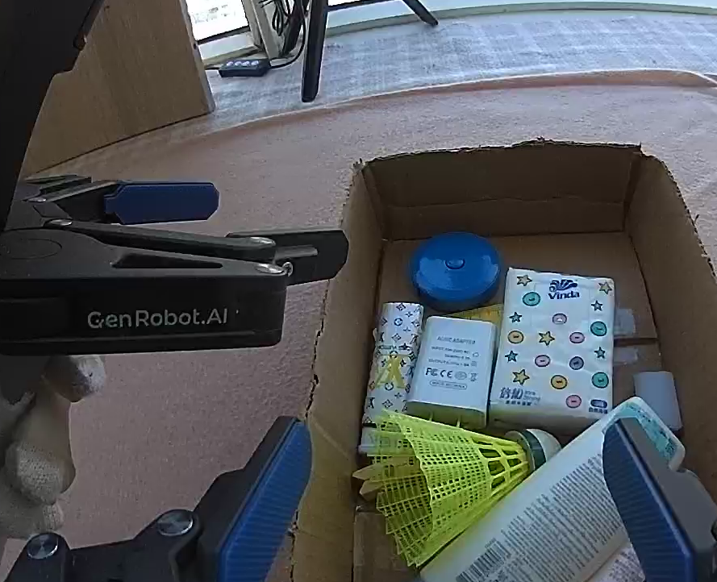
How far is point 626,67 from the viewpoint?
0.405 meters

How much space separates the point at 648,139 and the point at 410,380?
272mm

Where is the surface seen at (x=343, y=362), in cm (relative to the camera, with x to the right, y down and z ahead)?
(-0.7, 3.3, 22.7)

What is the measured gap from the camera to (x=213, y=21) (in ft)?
1.865

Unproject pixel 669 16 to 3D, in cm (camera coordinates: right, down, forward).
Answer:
(37.6, -35.8, 46.9)

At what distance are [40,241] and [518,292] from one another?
0.198m

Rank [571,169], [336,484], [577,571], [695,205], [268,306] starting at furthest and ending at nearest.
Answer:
[695,205] > [571,169] > [336,484] > [577,571] > [268,306]

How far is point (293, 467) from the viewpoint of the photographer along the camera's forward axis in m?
0.106

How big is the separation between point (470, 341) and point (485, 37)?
403 mm

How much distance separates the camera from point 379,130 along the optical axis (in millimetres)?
396

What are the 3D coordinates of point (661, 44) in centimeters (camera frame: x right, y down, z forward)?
(32.1, -27.9, 42.5)

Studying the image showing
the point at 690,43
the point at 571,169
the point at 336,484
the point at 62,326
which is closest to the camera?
the point at 62,326

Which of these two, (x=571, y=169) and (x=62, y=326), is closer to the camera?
(x=62, y=326)

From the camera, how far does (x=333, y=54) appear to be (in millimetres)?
519

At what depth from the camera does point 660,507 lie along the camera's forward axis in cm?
7.0

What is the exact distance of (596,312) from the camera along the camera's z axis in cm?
21.2

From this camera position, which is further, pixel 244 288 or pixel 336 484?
pixel 336 484

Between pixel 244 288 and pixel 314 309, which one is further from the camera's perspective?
pixel 314 309

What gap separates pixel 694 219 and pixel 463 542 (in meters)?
0.257

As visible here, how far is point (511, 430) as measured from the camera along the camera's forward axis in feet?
0.682

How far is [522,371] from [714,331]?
89 millimetres

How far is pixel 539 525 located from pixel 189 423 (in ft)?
0.650

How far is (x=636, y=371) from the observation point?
0.221 metres
